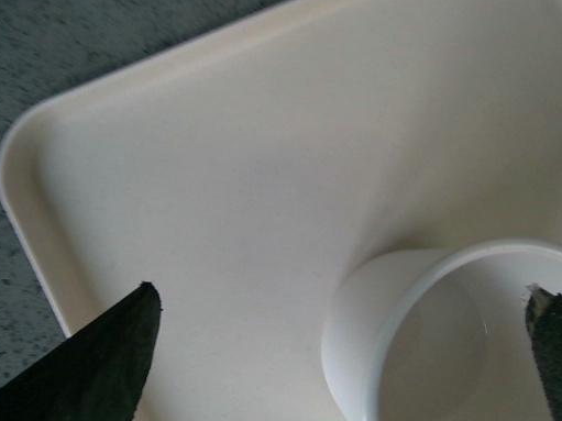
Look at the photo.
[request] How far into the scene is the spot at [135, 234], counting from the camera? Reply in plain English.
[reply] In camera coordinates, the spot at [135, 234] has a depth of 198 mm.
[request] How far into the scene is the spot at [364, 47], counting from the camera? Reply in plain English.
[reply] In camera coordinates, the spot at [364, 47] has a depth of 223 mm.
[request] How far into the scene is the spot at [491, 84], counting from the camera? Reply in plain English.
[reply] In camera coordinates, the spot at [491, 84] has a depth of 229 mm.
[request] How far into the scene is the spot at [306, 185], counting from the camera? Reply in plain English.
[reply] In camera coordinates, the spot at [306, 185] has a depth of 209 mm.
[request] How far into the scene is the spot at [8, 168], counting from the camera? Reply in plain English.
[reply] In camera coordinates, the spot at [8, 168] has a depth of 188 mm.
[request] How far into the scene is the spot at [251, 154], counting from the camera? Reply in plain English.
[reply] In camera coordinates, the spot at [251, 154] has a depth of 209 mm.
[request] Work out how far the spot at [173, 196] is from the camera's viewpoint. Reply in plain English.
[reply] The estimated depth of the spot at [173, 196] from the camera is 202 mm.
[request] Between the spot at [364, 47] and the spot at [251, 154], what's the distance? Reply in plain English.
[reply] As the crow flies, the spot at [364, 47] to the spot at [251, 154] is 82 mm.
